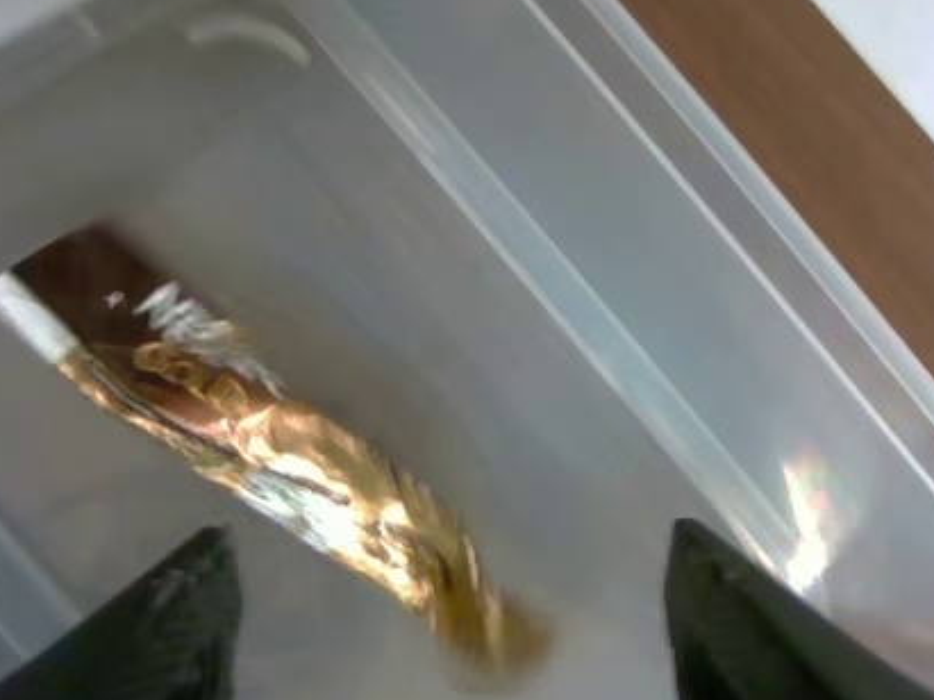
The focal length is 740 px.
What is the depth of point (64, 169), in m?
0.221
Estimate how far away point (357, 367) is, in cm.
23.3
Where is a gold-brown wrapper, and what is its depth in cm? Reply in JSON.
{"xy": [253, 437], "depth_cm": 19.3}
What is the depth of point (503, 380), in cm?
24.5
